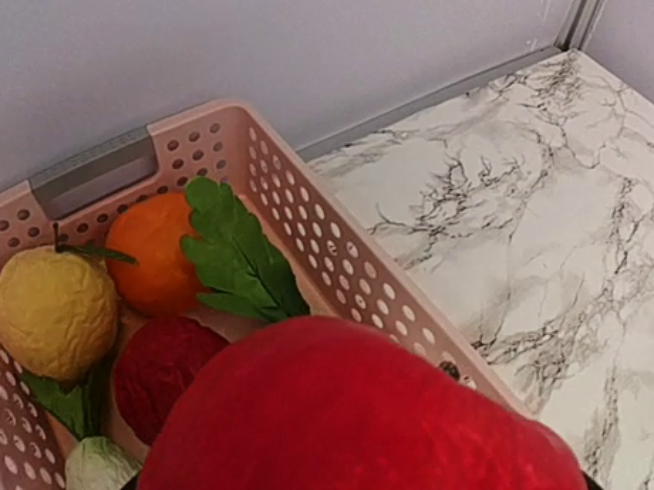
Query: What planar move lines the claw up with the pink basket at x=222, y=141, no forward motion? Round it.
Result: left: 9 centimetres / up: 0 centimetres
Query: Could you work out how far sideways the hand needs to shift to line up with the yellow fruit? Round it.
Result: left: 15 centimetres
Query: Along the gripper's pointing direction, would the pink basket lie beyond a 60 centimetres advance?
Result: no
